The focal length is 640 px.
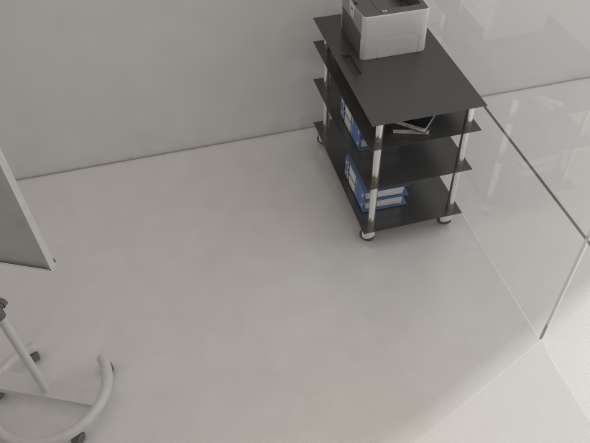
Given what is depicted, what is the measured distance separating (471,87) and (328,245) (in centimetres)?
112

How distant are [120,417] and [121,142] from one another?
174 centimetres

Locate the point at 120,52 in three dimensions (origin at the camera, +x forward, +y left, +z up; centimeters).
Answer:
(349, 95, 91)

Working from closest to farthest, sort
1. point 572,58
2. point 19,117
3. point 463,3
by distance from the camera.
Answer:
point 572,58 → point 463,3 → point 19,117

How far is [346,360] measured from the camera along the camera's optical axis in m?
3.00

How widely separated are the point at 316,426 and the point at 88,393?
100cm

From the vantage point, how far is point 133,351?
307cm

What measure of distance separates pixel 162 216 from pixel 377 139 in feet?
4.56

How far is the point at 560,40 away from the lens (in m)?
2.41

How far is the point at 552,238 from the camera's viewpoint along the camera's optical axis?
108 inches

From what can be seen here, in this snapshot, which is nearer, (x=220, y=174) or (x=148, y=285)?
(x=148, y=285)

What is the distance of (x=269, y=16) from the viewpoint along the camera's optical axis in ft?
11.6

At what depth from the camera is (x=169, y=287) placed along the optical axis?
131 inches

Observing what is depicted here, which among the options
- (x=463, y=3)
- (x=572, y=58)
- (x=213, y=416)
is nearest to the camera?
(x=572, y=58)

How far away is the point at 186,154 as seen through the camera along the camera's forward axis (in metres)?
4.03

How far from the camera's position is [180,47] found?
140 inches

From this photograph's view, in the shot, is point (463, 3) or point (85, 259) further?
point (85, 259)

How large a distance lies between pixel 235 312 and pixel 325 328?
46 centimetres

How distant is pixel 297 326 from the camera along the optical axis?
3.14 meters

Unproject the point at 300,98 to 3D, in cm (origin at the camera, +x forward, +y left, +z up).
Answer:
(401, -3, 78)

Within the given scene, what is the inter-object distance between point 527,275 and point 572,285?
36 cm

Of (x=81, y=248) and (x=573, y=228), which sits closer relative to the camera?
(x=573, y=228)

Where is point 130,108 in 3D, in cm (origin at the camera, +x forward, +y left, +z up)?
(376, 96, 66)
